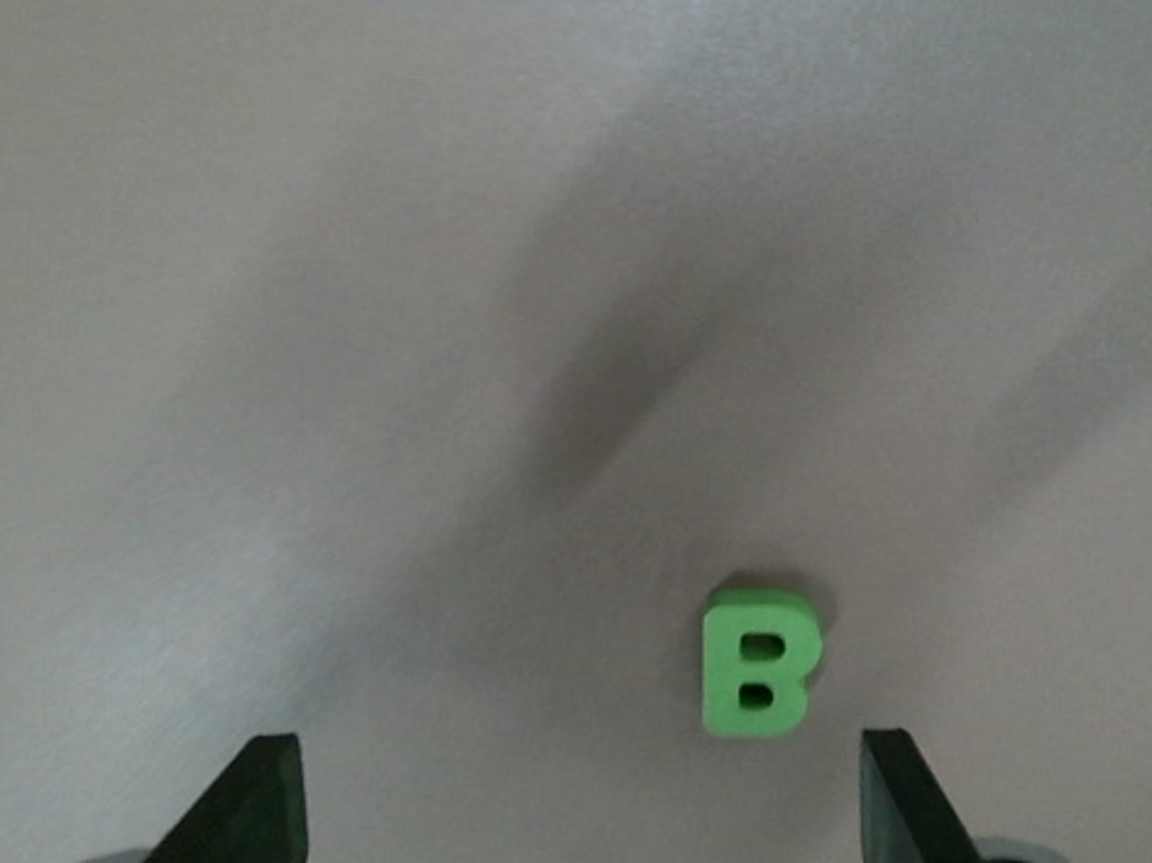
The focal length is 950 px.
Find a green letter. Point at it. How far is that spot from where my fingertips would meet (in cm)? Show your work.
Where the fingertips would meet: at (583, 746), depth ≈ 16.4 cm
Green letter: at (764, 644), depth ≈ 20.5 cm
Forward = object depth - fingertip depth = 20.5 - 16.4 = 4.1 cm
Right of the fingertips ≈ 3.7 cm
Down from the fingertips ≈ -0.7 cm
Total distance = √(forward² + right² + down²) = √(4.1² + 3.7² + (-0.7)²) = 5.6 cm
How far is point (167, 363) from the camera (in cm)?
19.5
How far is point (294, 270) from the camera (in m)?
0.189
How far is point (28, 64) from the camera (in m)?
0.180
